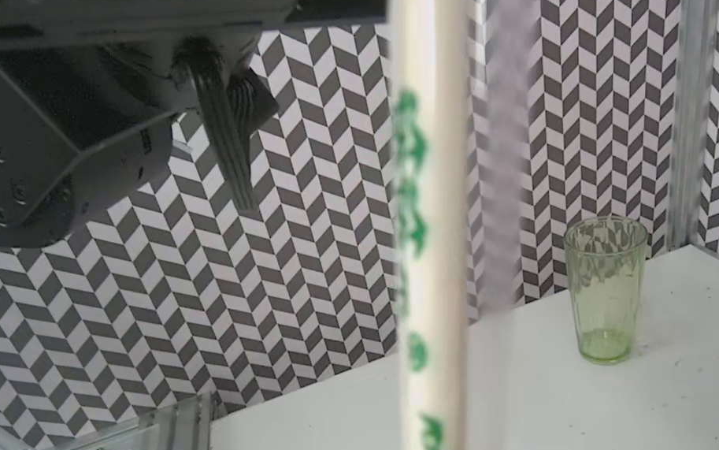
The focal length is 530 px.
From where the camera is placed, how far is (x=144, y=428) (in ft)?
2.08

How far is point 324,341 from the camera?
68.0 centimetres

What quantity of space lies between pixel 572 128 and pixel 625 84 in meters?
0.08

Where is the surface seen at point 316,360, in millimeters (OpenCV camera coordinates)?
(-53, 170, 687)

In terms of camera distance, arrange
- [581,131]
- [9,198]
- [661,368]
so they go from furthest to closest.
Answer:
[581,131], [661,368], [9,198]

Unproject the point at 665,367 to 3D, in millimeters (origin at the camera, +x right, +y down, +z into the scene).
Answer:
(341, 148, 543)

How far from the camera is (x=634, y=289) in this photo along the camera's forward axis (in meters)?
0.52

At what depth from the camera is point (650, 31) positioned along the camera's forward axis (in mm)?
644

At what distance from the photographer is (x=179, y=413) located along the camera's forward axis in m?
0.64

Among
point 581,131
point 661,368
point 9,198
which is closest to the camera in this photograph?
point 9,198

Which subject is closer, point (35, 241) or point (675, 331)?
point (35, 241)

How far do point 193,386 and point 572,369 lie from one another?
1.511 feet

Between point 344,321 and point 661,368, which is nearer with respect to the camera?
point 661,368

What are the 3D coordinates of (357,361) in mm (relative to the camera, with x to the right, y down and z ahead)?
(2, 174, 696)

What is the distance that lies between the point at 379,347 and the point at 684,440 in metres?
0.37

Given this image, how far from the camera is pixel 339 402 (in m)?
0.61

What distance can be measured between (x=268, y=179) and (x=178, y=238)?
11.7 centimetres

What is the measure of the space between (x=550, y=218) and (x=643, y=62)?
0.20 metres

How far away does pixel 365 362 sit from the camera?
26.26 inches

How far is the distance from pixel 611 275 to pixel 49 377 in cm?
62.8

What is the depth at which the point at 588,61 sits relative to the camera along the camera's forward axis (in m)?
0.64

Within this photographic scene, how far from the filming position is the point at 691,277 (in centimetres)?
68.3

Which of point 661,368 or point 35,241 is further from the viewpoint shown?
point 661,368
